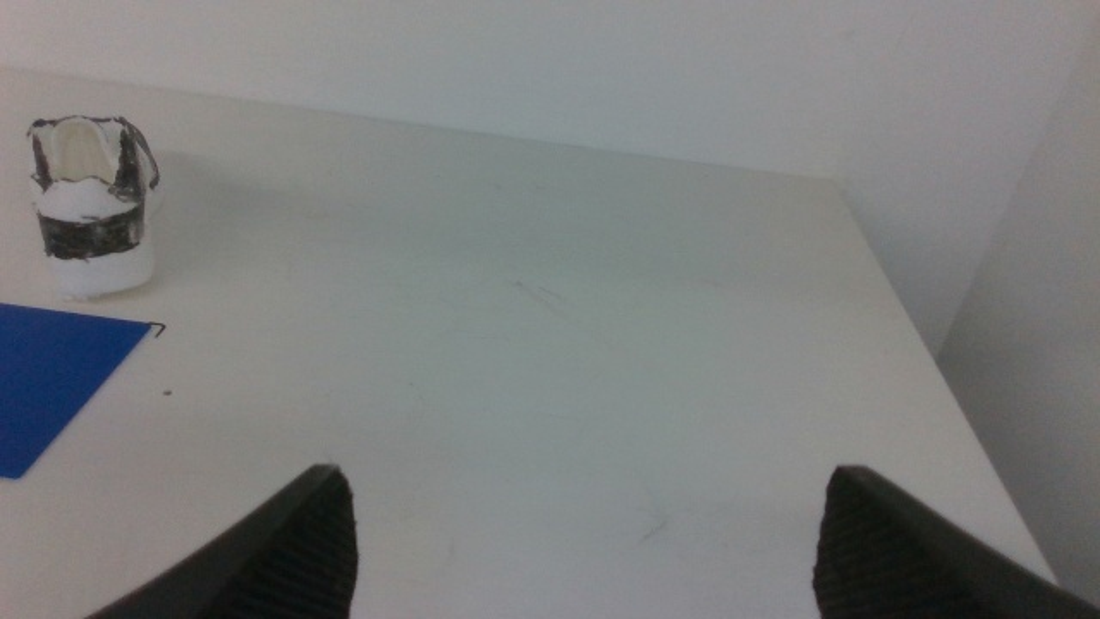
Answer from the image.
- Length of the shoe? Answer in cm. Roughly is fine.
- ~8 centimeters
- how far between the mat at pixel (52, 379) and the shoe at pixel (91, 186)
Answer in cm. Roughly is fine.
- ~9 centimeters
